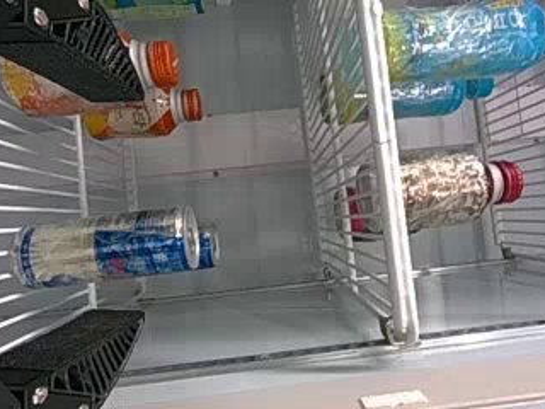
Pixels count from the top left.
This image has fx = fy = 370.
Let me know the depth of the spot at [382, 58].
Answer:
24.0 cm or so.
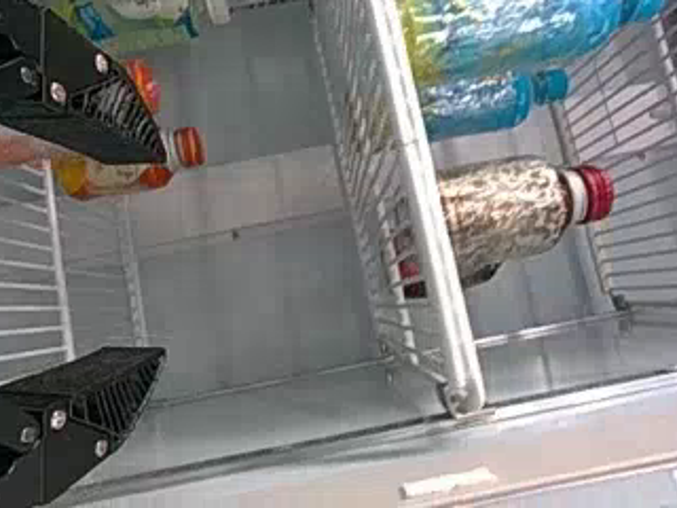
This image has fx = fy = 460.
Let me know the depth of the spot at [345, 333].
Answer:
55.6 cm or so.
